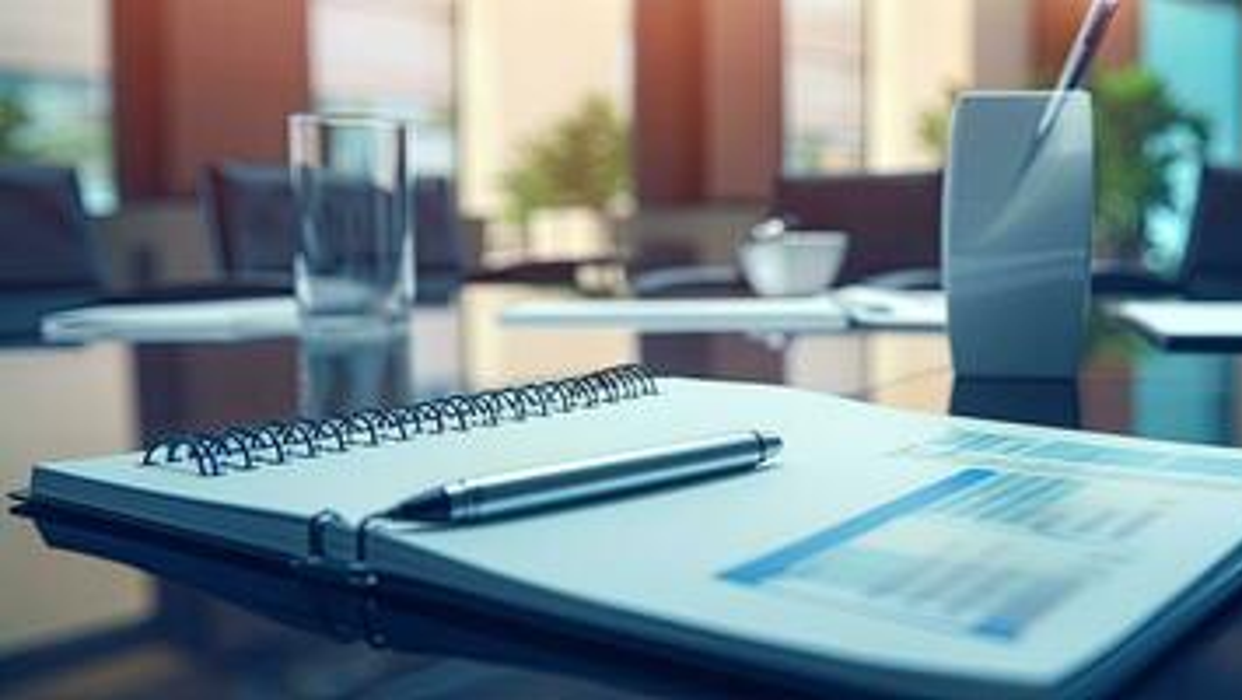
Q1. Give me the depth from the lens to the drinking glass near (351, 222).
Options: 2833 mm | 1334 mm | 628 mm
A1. 1334 mm

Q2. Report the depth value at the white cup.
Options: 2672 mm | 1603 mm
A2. 1603 mm

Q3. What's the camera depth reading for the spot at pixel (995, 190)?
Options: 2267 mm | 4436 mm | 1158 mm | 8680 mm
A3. 1158 mm

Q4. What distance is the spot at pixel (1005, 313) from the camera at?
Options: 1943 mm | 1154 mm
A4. 1154 mm

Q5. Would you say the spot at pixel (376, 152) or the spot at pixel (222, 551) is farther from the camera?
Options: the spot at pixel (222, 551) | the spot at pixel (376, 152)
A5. the spot at pixel (376, 152)

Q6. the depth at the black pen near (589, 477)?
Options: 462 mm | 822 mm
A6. 822 mm

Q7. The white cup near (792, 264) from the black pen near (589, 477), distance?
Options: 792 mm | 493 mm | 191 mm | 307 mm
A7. 792 mm

